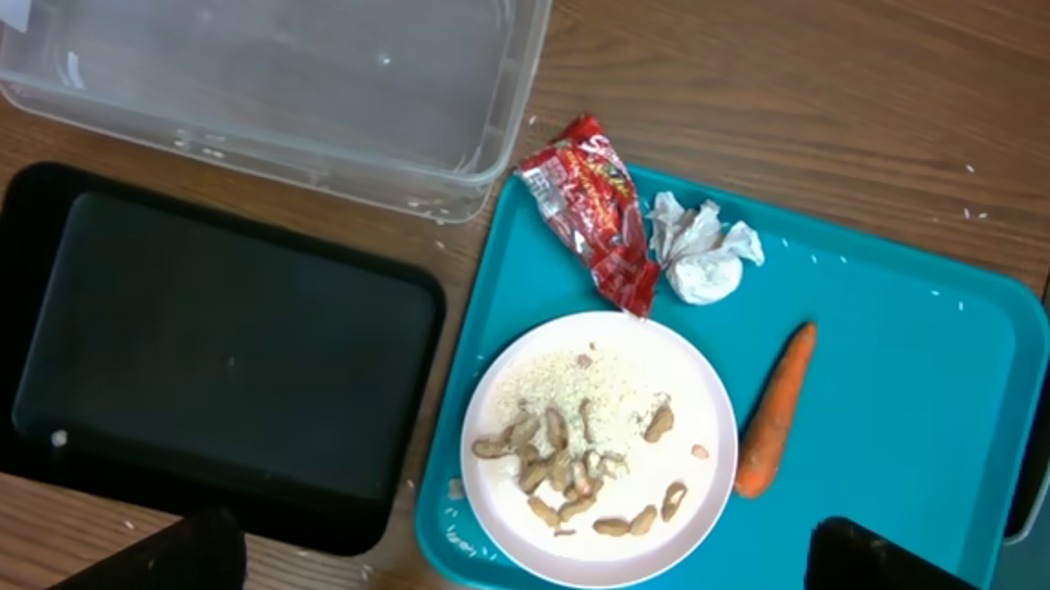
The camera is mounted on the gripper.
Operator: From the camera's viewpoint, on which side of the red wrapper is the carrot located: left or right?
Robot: Right.
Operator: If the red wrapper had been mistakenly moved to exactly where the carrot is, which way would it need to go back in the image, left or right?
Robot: Left.
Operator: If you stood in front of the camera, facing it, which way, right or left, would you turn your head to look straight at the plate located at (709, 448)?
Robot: Left.
